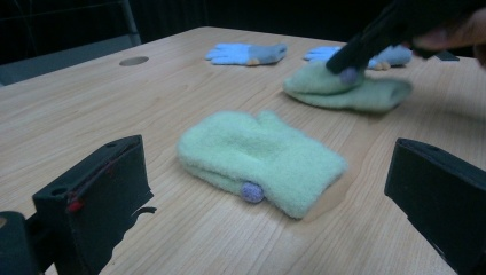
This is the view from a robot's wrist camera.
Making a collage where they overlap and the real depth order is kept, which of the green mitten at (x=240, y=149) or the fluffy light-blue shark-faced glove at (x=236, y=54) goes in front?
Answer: the green mitten
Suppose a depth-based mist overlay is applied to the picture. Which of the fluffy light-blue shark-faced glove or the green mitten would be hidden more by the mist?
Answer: the fluffy light-blue shark-faced glove
